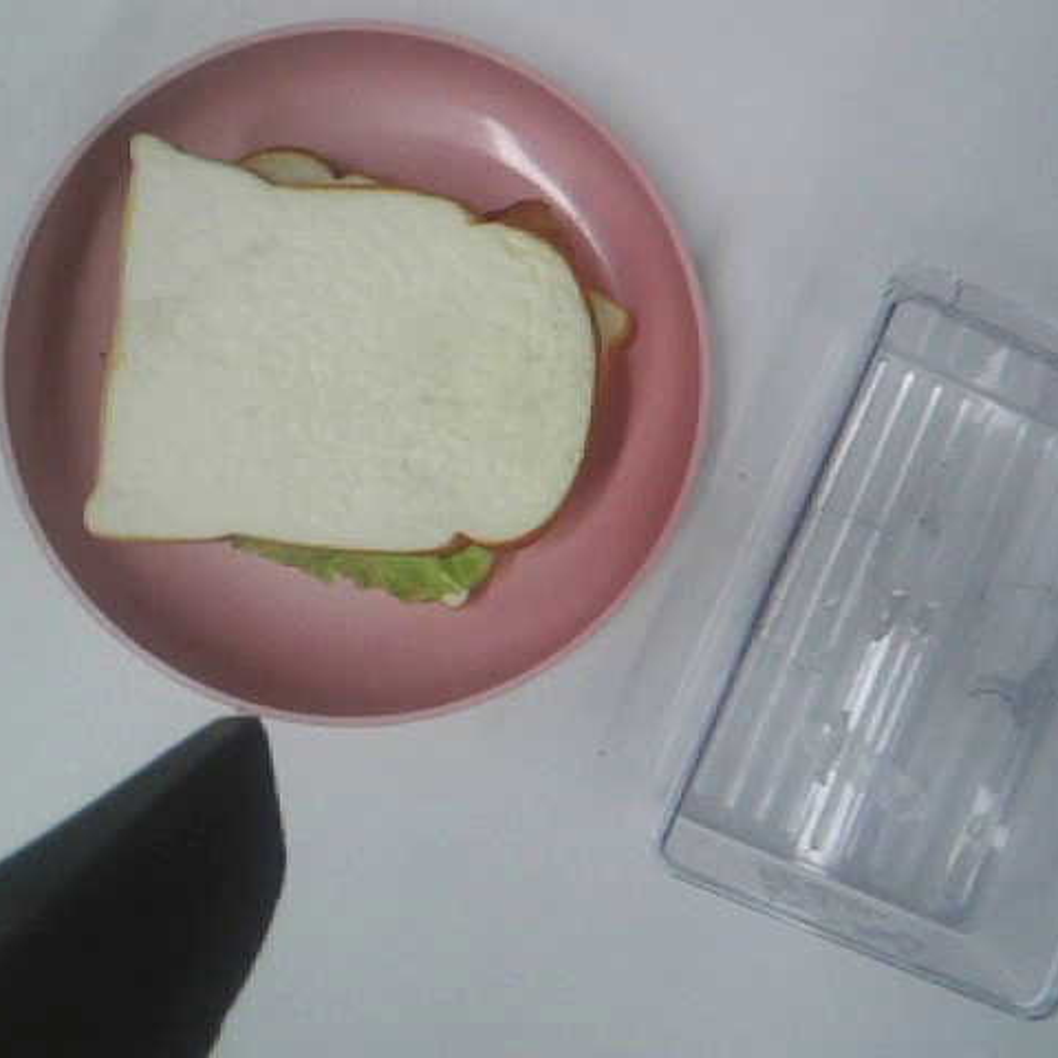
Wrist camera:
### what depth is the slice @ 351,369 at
It's roughly 31 centimetres from the lens.

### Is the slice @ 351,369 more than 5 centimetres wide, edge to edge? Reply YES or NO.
YES

